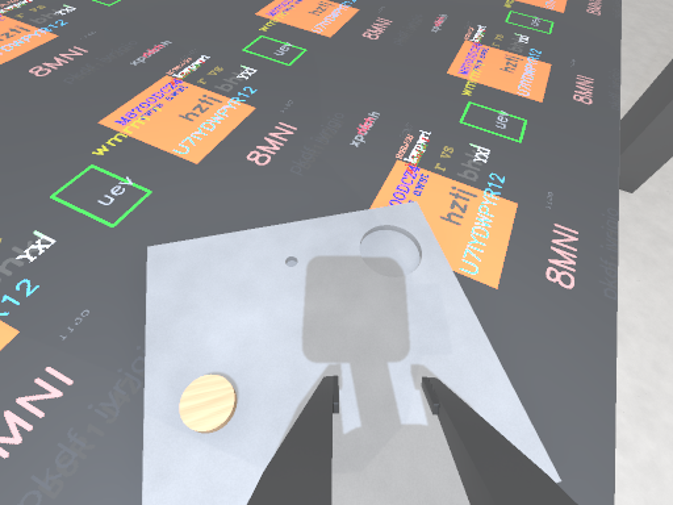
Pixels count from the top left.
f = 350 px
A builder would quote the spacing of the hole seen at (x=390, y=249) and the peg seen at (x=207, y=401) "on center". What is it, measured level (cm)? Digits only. 13
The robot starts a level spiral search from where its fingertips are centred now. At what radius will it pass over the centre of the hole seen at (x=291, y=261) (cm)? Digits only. 9
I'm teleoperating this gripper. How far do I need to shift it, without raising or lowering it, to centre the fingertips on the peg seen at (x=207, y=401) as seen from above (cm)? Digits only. 7
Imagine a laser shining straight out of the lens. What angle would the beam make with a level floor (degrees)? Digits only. 56
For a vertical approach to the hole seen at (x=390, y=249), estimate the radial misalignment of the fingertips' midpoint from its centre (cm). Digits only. 9
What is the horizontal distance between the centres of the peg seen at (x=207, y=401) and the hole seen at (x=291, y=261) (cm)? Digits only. 9
